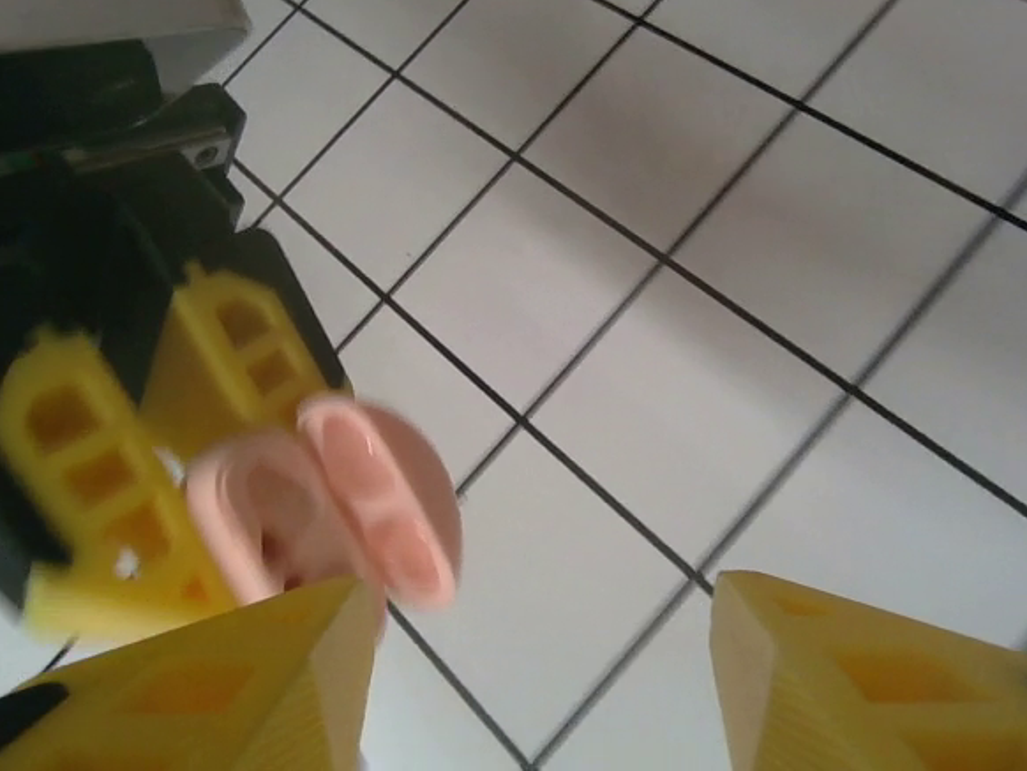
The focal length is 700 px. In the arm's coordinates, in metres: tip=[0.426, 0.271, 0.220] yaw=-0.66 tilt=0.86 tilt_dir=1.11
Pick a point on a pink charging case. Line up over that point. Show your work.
Pink charging case: pixel (352, 496)
Going straight down, the gripper lands at: (655, 623)
Gap right in the image ≈ -0.043 m
Gap up in the image ≈ 0.023 m
Image right, in the arm's axes = (cos(yaw), sin(yaw)) = (cos(-0.66), sin(-0.66)) = (0.790, -0.613)
Image up, in the arm's axes = (-sin(yaw), cos(yaw)) = (0.613, 0.790)
Move = gap right × image right + gap up × image up = -0.043 × (0.790, -0.613) + 0.023 × (0.613, 0.790) = (-0.020, 0.045) m
Goal = tip + move = (0.426, 0.271) + (-0.020, 0.045) = (0.406, 0.316) m
Length of the move = √((-0.020)² + 0.045²) = 0.049 m
Lined up before moving (within 0.02 m)? 0.049 ≥ 0.02, so no
